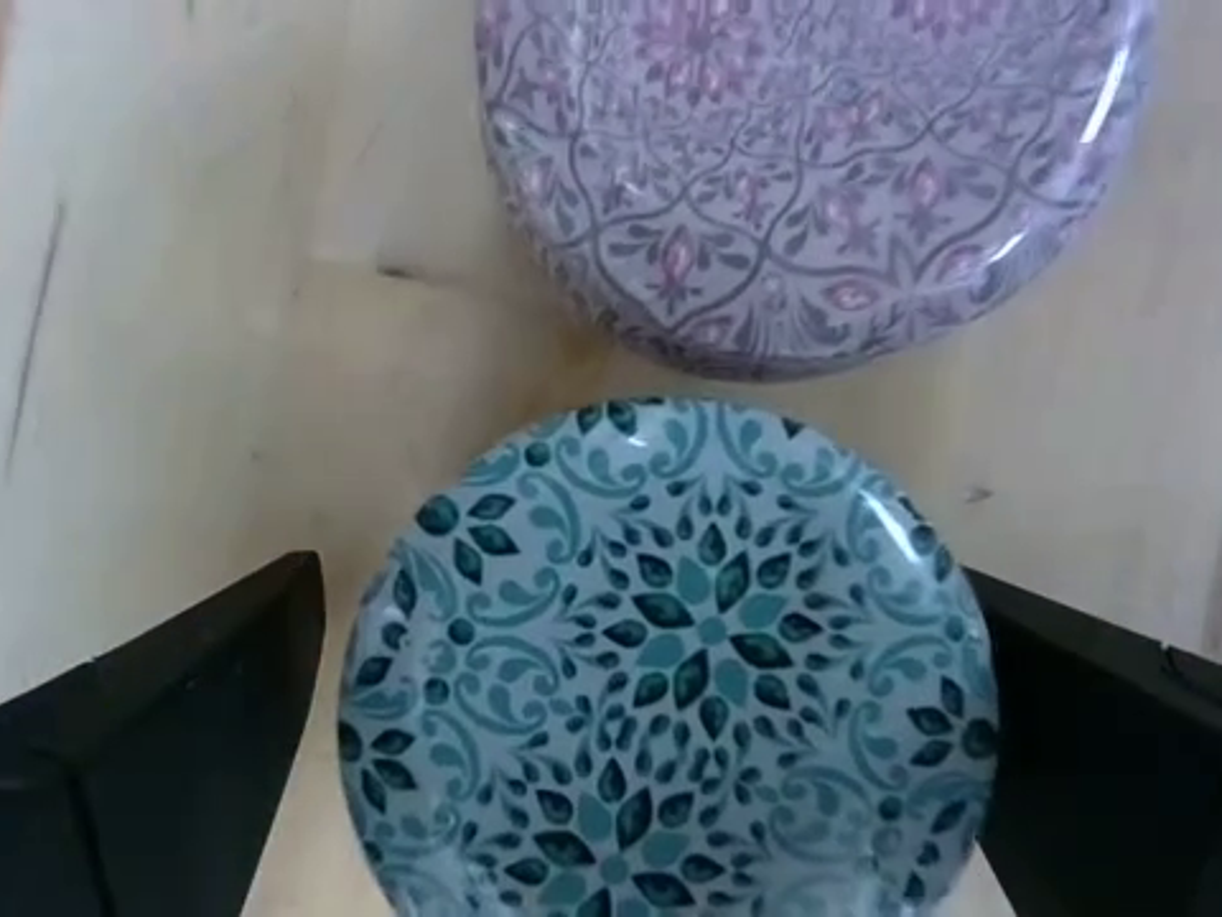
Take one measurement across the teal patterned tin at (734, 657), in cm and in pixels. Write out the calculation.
True size ≈ 5.8 cm
Endpoints: (347, 657), (991, 657)
Size in the image = 991 - 347 = 644 px
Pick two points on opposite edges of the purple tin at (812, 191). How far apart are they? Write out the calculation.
True size ≈ 5.4 cm
Endpoints: (500, 191), (1103, 191)
Size in the image = 1103 - 500 = 603 px
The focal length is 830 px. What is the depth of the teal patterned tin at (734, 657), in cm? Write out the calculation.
Distance = focal length · true size / size in the image = 830 · 5.8 / 644 = 7.5 cm
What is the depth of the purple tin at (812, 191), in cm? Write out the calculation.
Distance = focal length · true size / size in the image = 830 · 5.4 / 603 = 7.4 cm
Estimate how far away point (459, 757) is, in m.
0.073
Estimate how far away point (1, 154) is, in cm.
11.2
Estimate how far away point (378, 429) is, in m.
0.112
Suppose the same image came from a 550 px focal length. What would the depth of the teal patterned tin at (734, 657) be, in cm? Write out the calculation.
Distance = focal length · true size / size in the image = 550 · 5.8 / 644 = 5.0 cm
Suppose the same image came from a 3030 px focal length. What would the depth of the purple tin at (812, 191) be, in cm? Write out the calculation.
Distance = focal length · true size / size in the image = 3030 · 5.4 / 603 = 27.1 cm
